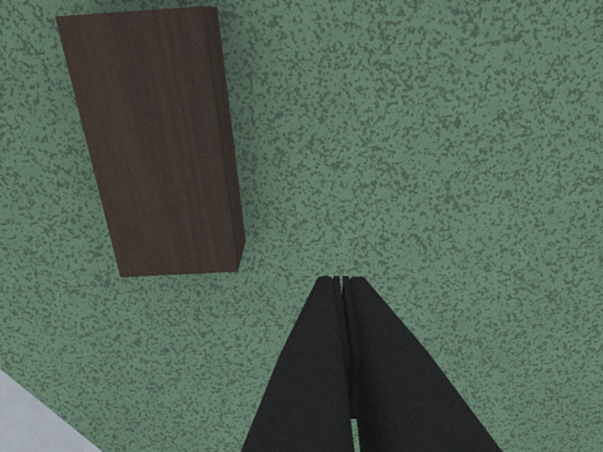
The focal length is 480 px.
[INFO] Euclidean pixel (x=349, y=35)–the block at (x=159, y=137) (mm): 78
[INFO] the block at (x=159, y=137) camera depth (mm): 166
[INFO] distance camera to pixel (x=7, y=38) (mm): 179
[INFO] pixel (x=244, y=40) vs pixel (x=552, y=229) closest: pixel (x=244, y=40)
[INFO] straight-line distance pixel (x=7, y=38) to pixel (x=423, y=115) (mm): 160
[INFO] pixel (x=423, y=115) camera distance (mm): 189
